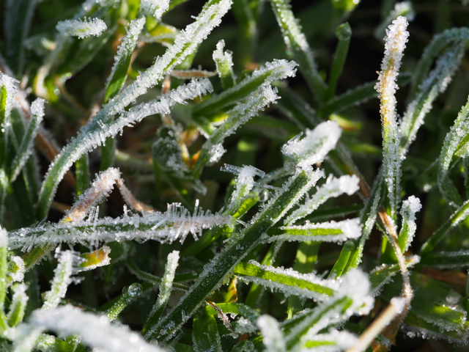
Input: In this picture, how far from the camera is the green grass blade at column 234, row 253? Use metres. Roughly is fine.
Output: 0.10 m
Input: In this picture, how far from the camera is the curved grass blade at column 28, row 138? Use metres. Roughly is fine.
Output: 0.11 m
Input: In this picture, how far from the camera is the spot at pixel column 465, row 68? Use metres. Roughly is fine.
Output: 0.15 m
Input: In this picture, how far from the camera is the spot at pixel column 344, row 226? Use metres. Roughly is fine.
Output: 0.10 m
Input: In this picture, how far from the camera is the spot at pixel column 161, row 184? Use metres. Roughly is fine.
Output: 0.13 m
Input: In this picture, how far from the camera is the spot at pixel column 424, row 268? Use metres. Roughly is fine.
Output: 0.12 m
